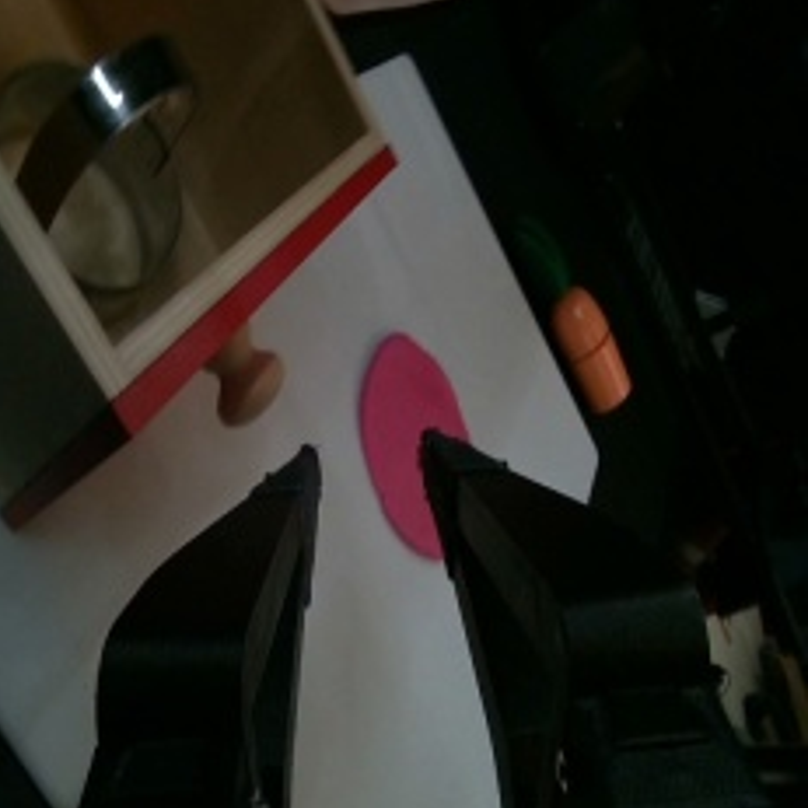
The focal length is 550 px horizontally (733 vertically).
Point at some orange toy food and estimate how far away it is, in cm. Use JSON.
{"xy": [589, 344], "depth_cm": 41.0}
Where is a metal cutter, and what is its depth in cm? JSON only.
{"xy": [110, 141], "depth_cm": 11.9}
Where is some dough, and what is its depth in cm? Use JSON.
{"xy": [410, 491], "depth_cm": 26.2}
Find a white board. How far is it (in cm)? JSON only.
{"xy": [491, 295], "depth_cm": 37.0}
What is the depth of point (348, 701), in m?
0.216
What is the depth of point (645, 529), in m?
0.458
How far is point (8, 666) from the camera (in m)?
0.149
